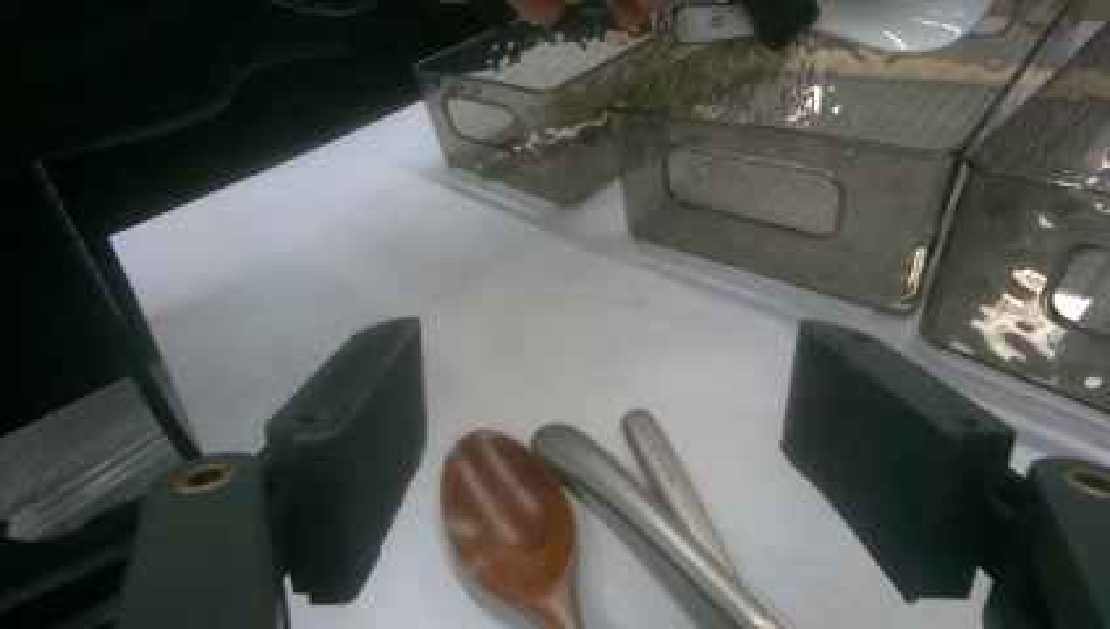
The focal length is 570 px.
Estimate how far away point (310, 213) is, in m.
0.430
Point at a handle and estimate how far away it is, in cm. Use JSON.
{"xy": [587, 470], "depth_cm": 20.6}
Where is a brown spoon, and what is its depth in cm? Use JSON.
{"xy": [503, 499], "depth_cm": 18.8}
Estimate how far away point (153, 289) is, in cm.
38.6
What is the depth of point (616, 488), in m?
0.199
